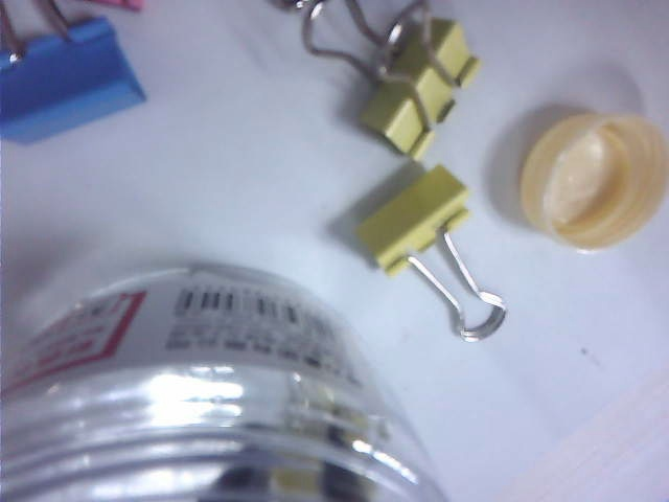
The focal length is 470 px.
Of the spot at (x=84, y=72) and the spot at (x=439, y=415), the camera is closer to the spot at (x=84, y=72).
In camera coordinates, the round cream disc at pixel (x=596, y=181) has a depth of 12cm.
The distance between the lens and the spot at (x=154, y=182) is 10cm.
The z-distance from the camera to the spot at (x=516, y=71) is 11cm.
In camera coordinates, the spot at (x=73, y=474) has a depth of 7cm.
The depth at the spot at (x=580, y=73) is 11cm.
The image puts the spot at (x=320, y=95) at a depth of 10cm.
